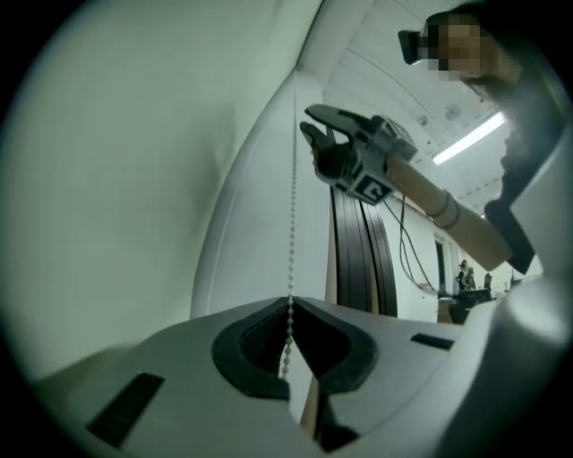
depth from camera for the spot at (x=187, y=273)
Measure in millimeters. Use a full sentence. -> The distance between the lens and the spot at (x=187, y=273) is 183 mm.
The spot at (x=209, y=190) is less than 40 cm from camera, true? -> Yes.
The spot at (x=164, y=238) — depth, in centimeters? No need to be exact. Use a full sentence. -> The range from the camera to the spot at (x=164, y=238) is 15 cm.
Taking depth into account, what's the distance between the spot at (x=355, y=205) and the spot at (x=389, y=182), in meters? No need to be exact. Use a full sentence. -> The spot at (x=389, y=182) lies at a distance from the spot at (x=355, y=205) of about 0.46 m.
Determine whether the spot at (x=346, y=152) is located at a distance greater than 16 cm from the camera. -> Yes.
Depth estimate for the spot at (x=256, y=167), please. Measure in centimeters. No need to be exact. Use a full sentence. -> The spot at (x=256, y=167) lies at roughly 29 cm from the camera.
